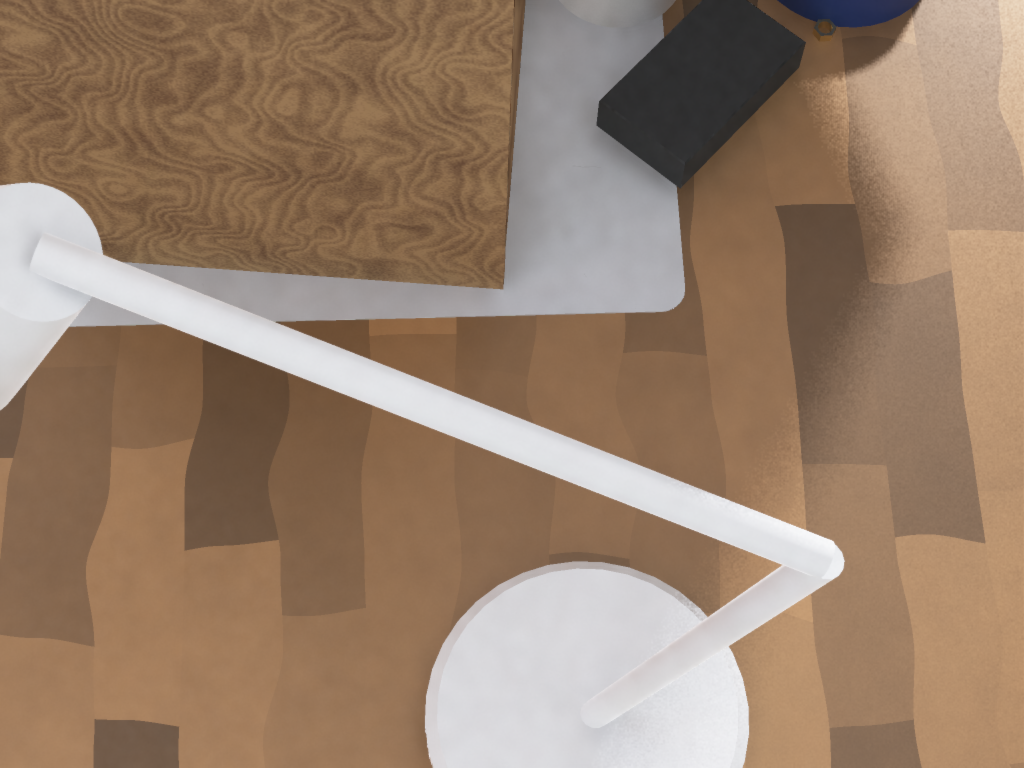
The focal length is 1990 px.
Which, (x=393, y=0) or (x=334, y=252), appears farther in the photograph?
(x=334, y=252)

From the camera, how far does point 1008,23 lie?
977 millimetres

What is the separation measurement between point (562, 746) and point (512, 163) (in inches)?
11.20

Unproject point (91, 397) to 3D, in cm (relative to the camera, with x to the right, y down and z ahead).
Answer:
(-18.7, 0.6, 88.4)

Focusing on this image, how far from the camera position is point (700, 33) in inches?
37.11

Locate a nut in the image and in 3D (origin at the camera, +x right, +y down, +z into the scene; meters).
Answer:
(827,25), at (0.154, -0.175, 0.972)

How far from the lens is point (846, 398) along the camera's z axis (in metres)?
0.891

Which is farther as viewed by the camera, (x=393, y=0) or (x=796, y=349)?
(x=796, y=349)

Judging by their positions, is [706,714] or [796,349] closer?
[706,714]

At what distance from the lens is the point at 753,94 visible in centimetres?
93.0

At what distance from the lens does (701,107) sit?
36.44 inches

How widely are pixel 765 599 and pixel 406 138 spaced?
0.882 ft

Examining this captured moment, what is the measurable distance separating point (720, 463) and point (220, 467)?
220mm

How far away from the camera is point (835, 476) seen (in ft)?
2.873

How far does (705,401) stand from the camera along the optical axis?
88.9 cm

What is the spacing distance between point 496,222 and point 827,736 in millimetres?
258

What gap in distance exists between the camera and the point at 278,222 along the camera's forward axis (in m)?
0.867

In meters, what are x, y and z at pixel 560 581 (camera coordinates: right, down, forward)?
(0.020, 0.083, 0.834)
